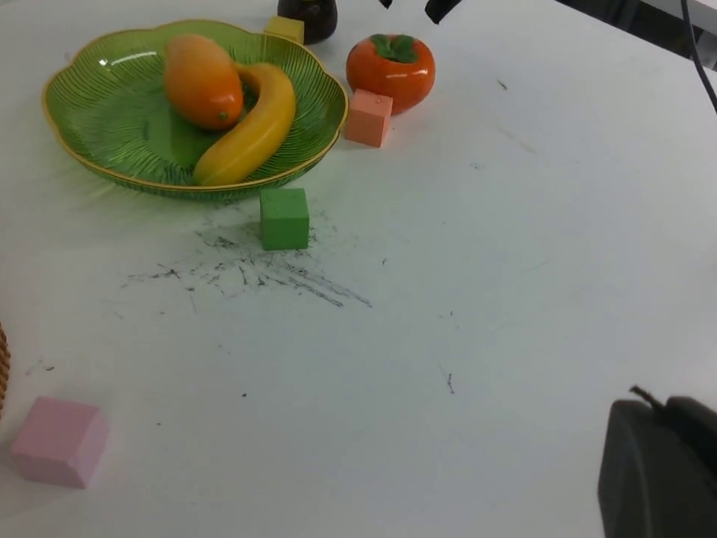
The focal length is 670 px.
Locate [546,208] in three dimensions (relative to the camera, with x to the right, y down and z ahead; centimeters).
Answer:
(16.8, -5.4, 59.5)

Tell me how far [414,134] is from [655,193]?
0.23 m

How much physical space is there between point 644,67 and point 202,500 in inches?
27.05

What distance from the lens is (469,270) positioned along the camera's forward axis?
543mm

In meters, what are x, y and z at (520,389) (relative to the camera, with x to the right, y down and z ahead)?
(0.116, 0.086, 0.474)

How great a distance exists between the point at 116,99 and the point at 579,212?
0.42 metres

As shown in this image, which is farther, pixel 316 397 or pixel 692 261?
pixel 692 261

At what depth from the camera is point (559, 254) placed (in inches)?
21.98

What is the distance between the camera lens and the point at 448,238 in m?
0.56

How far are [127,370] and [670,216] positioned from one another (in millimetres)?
473

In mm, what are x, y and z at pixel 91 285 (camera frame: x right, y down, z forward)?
(-189, 12, 493)

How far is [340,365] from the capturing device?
47.2cm

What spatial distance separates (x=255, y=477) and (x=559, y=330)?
250 mm

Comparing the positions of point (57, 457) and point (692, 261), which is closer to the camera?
point (57, 457)

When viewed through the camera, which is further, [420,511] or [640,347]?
[640,347]

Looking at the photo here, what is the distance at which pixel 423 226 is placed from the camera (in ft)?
1.87

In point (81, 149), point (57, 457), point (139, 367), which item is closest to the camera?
point (57, 457)

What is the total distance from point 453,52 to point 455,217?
0.28 m

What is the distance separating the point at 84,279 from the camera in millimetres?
495

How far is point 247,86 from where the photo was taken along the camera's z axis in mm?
613

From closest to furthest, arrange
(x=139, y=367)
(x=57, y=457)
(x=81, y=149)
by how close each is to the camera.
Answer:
(x=57, y=457) → (x=139, y=367) → (x=81, y=149)

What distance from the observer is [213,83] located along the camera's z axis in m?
0.57

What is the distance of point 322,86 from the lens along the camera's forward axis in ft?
2.06
